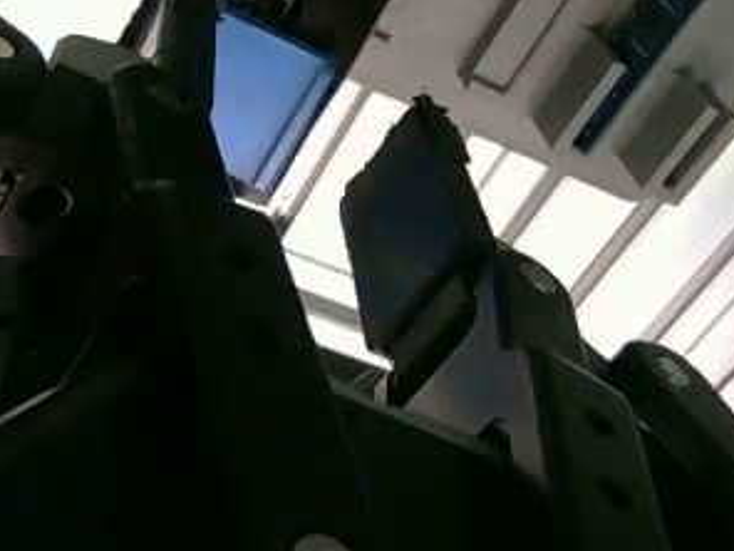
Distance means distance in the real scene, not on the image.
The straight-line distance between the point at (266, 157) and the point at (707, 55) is 22 centimeters.
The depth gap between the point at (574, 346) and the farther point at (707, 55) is 22 centimeters.
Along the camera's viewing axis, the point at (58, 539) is 7 centimeters out.
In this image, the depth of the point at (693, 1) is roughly 29 centimeters.
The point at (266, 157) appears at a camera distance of 16 centimeters.
